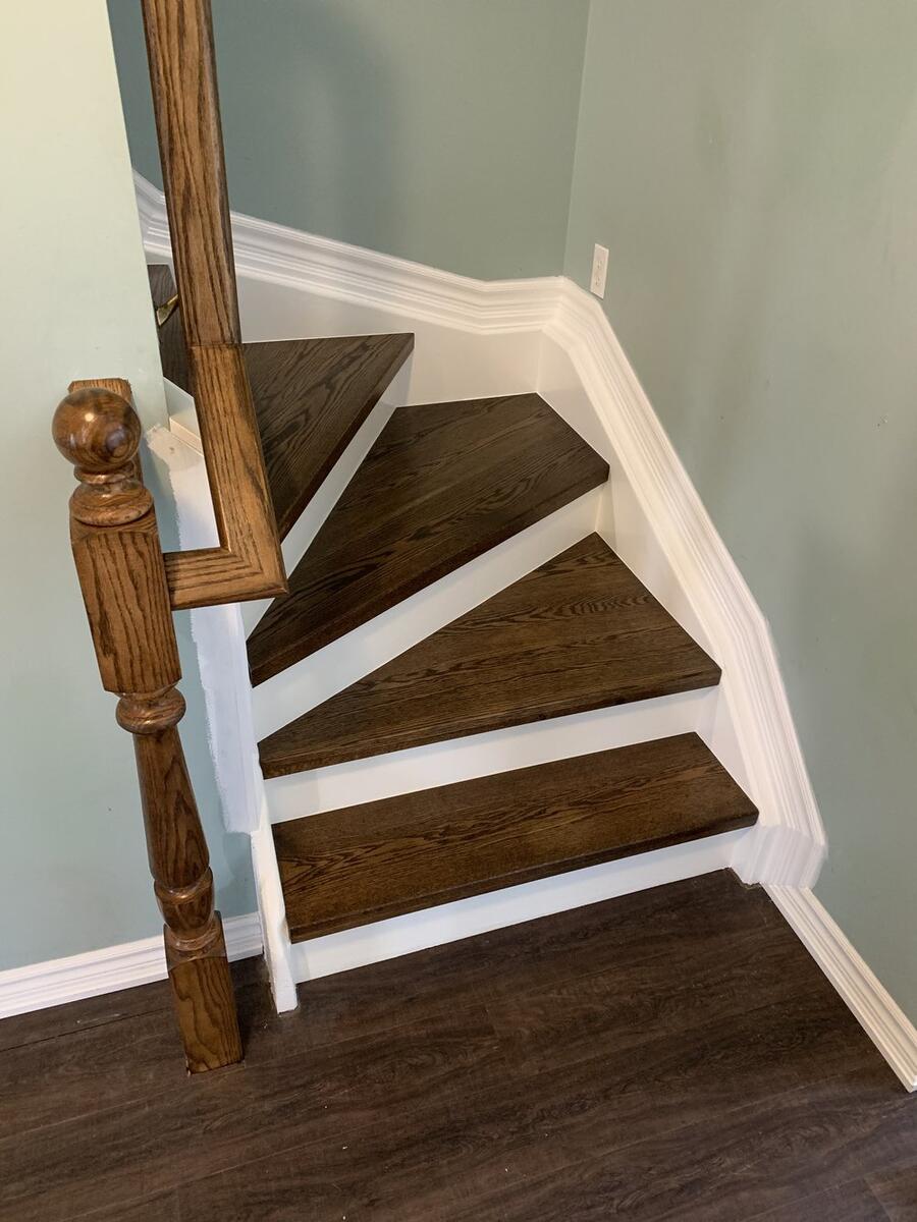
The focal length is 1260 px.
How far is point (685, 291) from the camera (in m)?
2.777
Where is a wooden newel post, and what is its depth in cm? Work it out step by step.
Location: (146, 698)
Edges: (87, 385), (219, 1064)
Apparent size = sqrt((219 - 87)^2 + (1064 - 385)^2) = 692 px
Physical size ≈ 105.0 cm
Depth = focal length * physical size / apparent size = 1260 * 105.0 / 692 = 191.2 cm
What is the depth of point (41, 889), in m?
2.416
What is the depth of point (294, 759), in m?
2.484
